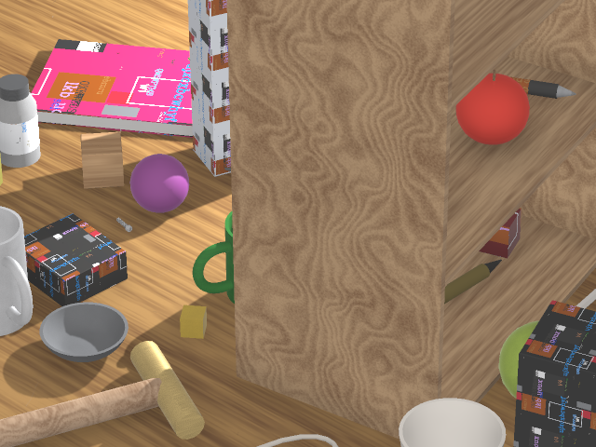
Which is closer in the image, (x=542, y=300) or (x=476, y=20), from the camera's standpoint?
(x=476, y=20)

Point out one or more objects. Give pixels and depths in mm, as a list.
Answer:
- box (73,261): 2267 mm
- bowl (84,331): 2227 mm

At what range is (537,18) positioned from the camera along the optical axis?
200.3cm

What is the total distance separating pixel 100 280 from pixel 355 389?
0.298 meters

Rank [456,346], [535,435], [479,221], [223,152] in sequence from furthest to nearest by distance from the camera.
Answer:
[223,152]
[456,346]
[479,221]
[535,435]

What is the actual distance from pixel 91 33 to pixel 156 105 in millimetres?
186

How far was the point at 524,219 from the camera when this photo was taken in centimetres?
236.3

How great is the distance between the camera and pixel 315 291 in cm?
207.3

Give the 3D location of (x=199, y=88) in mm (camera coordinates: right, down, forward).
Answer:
(-96, -131, 2409)

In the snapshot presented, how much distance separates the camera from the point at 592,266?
2301 millimetres

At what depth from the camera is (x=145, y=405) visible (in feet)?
6.982

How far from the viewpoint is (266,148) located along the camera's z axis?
2019mm

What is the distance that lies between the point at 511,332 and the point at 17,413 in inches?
17.55

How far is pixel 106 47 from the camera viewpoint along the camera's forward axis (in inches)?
102.72

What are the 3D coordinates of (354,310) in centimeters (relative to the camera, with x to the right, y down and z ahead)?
(4.7, 7.2, 206.0)

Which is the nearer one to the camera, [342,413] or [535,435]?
[535,435]

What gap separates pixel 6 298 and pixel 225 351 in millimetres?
201

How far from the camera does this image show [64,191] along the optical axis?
2.417 meters
